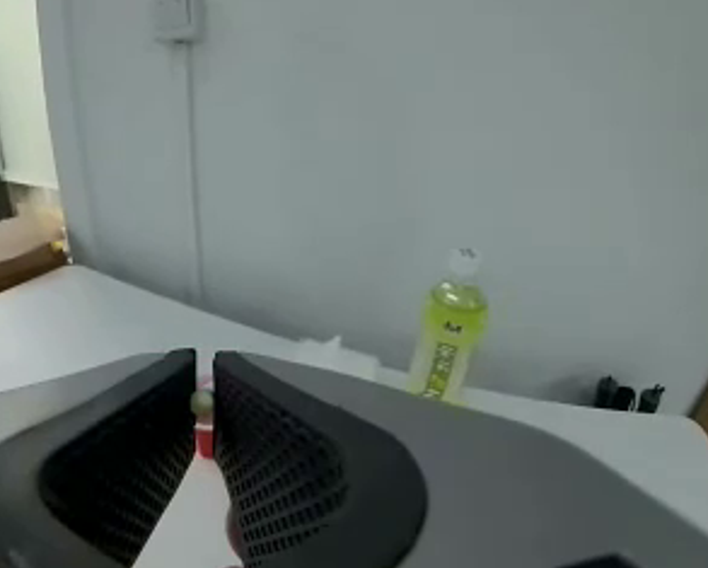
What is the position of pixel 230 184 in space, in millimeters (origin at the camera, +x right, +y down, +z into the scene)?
(-203, -164, 585)

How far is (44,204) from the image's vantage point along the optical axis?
1150 millimetres

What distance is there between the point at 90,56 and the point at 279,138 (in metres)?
0.432

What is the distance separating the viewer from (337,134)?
52.0 centimetres

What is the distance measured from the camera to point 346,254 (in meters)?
0.618

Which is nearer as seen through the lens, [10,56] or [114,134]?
[114,134]

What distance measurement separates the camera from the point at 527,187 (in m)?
0.531

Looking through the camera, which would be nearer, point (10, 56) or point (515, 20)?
point (515, 20)

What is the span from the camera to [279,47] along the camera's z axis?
1.513 feet

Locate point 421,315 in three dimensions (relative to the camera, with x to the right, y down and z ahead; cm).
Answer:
(11.1, 5.2, 65.5)

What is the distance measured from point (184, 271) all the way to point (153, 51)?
0.441 meters

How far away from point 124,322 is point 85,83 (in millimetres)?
489

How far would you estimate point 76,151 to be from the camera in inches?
22.79

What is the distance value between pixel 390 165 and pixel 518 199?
190mm

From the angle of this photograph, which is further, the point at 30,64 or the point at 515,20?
the point at 30,64

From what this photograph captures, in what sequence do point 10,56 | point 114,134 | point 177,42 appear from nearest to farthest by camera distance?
1. point 177,42
2. point 114,134
3. point 10,56

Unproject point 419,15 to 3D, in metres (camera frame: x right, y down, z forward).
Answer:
(0.114, -0.342, 0.427)

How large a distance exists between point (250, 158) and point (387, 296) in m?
0.321

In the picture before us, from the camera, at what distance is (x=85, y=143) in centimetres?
57.7

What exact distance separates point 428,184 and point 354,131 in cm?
13.3

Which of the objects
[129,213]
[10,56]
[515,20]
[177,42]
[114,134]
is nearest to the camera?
[515,20]

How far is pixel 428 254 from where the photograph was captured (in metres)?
0.599

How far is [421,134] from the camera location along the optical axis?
508mm
